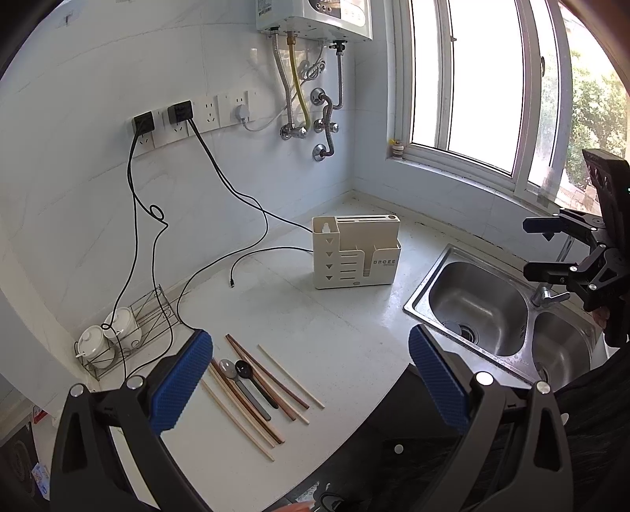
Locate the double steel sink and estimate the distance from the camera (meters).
(484, 303), 0.68 m
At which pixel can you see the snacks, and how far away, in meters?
Not in the image
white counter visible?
Yes
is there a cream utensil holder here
Yes
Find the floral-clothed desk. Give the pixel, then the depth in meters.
Can't see any floral-clothed desk
